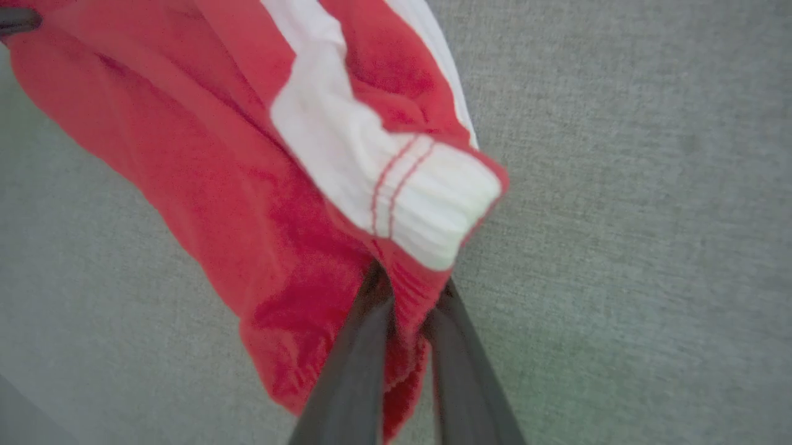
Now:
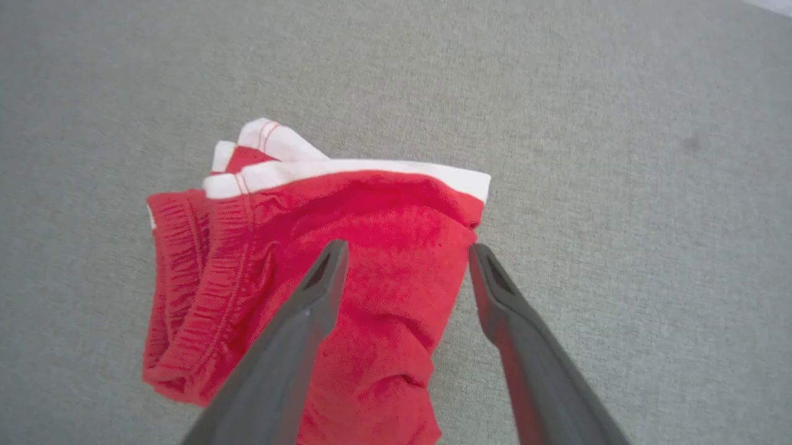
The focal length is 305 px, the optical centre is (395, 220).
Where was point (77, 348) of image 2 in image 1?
[129, 410]
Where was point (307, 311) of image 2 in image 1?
moved
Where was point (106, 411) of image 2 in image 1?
out of view
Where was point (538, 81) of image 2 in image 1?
out of view
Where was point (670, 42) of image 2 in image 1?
out of view
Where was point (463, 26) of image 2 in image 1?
out of view
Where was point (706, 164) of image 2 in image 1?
out of view
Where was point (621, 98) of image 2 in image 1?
out of view
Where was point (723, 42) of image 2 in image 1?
out of view
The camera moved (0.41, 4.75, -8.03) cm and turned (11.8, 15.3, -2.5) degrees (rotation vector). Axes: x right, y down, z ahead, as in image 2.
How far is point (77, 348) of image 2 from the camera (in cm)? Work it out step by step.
Match in image 1: (129, 410)
Lens distortion: too large to triangulate
Depth ≈ 17.2 cm
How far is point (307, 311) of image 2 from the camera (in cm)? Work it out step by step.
Match in image 1: it moved, so can't triangulate
Depth ≈ 7.5 cm
